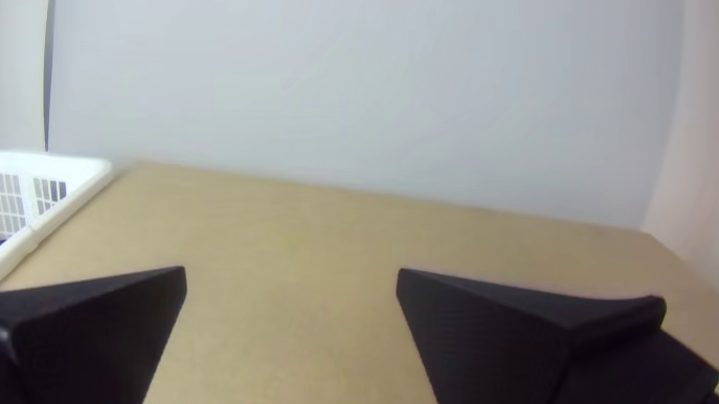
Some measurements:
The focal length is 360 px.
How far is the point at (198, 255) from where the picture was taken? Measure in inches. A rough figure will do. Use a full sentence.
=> The point at (198, 255) lies at roughly 13 in from the camera.
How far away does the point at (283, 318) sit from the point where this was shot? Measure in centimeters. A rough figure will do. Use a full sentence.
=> From the lens, the point at (283, 318) is about 27 cm away.
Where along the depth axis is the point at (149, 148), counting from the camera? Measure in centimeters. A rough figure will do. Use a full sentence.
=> From the viewpoint of this photo, the point at (149, 148) is 69 cm away.
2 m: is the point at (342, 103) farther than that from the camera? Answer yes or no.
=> No.
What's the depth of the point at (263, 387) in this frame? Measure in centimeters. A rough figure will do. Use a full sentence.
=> Measured from the camera, the point at (263, 387) is 21 cm away.
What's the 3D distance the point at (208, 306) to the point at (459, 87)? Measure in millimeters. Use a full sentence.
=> distance from the point at (208, 306) to the point at (459, 87) is roughly 642 mm
